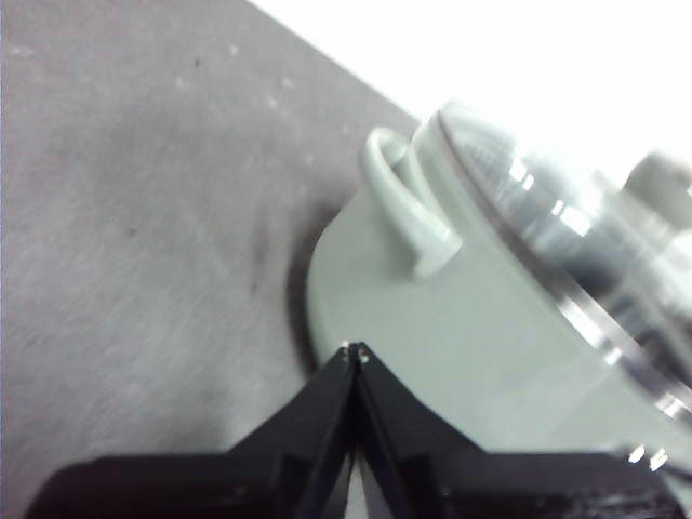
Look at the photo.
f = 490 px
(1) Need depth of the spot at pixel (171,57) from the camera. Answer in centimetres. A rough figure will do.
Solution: 43
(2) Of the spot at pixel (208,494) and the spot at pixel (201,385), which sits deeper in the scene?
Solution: spot at pixel (201,385)
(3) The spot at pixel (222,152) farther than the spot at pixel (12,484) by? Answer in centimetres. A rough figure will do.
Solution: 21
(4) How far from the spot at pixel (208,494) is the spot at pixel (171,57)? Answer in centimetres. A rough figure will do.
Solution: 45
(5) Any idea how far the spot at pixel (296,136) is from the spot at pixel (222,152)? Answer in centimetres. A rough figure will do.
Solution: 11
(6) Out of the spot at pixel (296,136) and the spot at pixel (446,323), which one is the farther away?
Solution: spot at pixel (296,136)
